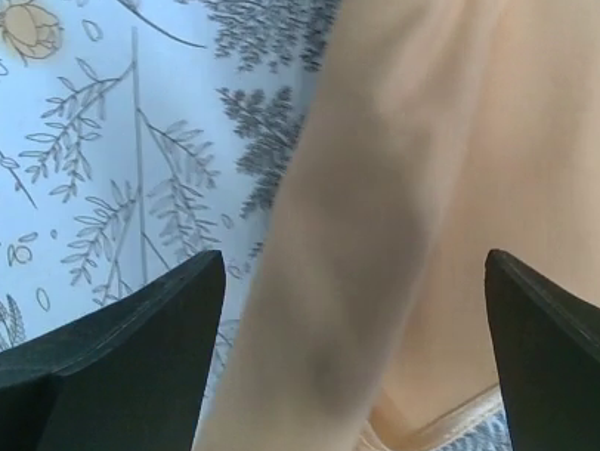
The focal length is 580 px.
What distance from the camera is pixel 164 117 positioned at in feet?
0.60

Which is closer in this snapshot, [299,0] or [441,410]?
[299,0]

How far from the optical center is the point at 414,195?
0.524 feet

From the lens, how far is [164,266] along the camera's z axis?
0.646ft

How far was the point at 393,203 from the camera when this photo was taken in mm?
161

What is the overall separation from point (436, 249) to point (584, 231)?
4.5cm

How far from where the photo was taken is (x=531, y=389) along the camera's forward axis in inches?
4.27

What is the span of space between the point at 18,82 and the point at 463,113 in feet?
0.46

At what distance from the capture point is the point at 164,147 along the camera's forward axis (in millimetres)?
186

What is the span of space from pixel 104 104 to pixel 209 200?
0.145 ft

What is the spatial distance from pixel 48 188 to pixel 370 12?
0.395 feet

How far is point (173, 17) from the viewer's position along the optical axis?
17.6 cm

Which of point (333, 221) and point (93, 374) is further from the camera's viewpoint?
point (333, 221)

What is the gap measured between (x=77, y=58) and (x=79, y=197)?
0.145 feet

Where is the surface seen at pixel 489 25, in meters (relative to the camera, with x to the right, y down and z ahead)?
(0.054, -0.056, 0.157)

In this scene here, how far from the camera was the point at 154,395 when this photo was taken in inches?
4.14

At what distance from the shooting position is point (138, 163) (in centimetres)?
18.9

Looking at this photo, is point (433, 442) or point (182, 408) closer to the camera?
point (182, 408)

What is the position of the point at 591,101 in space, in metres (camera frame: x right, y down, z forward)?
(0.085, -0.036, 0.159)

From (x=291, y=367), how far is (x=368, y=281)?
36mm

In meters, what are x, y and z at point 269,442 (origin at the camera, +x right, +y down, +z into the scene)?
(-0.009, 0.069, 0.189)

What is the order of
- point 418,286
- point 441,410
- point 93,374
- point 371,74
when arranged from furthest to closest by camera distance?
1. point 441,410
2. point 418,286
3. point 371,74
4. point 93,374

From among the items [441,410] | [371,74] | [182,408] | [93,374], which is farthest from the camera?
[441,410]
